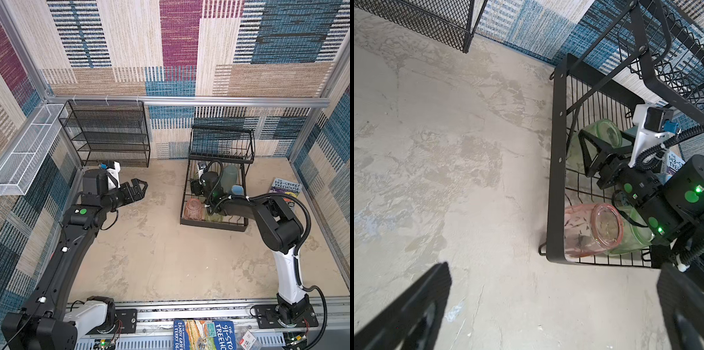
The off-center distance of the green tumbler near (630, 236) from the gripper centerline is 5 inches right.
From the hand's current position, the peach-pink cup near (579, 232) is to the right.
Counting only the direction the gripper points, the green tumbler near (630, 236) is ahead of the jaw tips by 8 inches.
